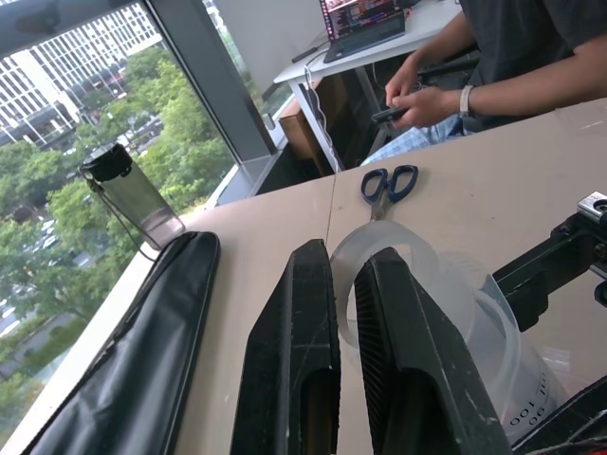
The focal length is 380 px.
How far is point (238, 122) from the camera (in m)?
1.13
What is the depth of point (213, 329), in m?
0.41
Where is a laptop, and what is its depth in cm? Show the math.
Location: (358, 24)
Edges: (328, 31), (404, 25)
Size in the image = √((404 − 328)² + (31 − 25)²) = 76 px
Actual size ≈ 20.0 cm
Depth = focal length × actual size ÷ size in the image = 380 × 20.0 ÷ 76 = 100.0 cm
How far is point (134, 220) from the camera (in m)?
0.58
